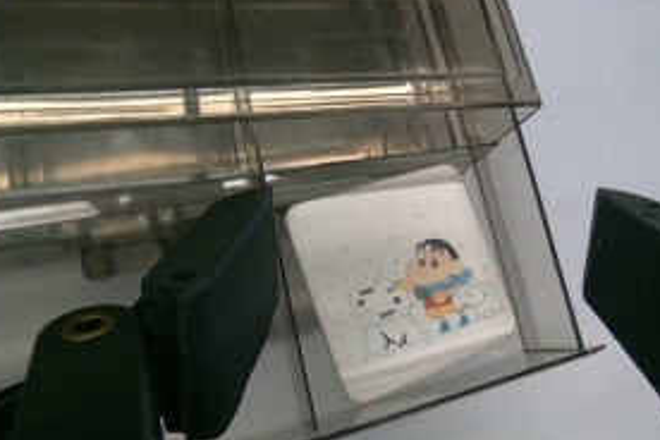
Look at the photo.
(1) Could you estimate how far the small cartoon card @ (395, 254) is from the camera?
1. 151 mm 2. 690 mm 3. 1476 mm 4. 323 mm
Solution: 1
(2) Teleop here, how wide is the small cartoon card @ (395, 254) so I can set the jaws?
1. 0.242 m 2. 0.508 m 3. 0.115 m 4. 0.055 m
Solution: 4
